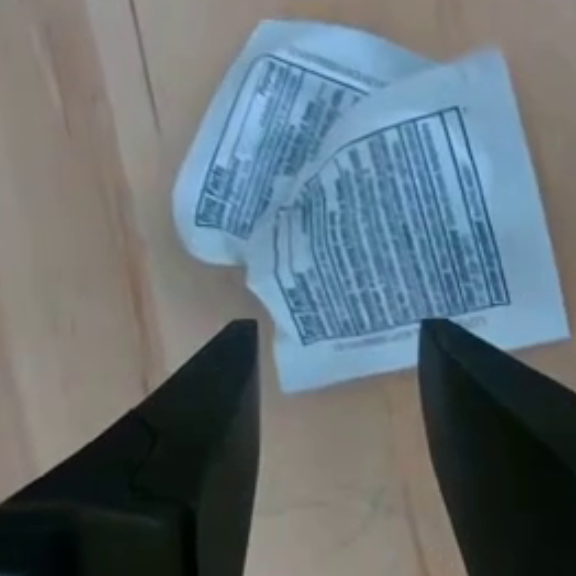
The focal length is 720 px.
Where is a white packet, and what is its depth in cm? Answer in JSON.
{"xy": [414, 170], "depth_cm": 12.0}
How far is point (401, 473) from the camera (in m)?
0.13
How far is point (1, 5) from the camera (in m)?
0.17
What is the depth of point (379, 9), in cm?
12.9
